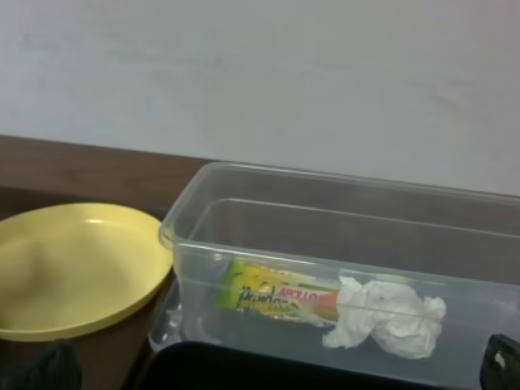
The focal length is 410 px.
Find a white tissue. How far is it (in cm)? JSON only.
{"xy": [383, 312], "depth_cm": 26.0}
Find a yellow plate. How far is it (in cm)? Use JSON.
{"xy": [62, 269], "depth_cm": 36.5}
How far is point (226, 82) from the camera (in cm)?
57.0
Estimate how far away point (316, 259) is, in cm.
24.8
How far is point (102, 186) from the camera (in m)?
0.52
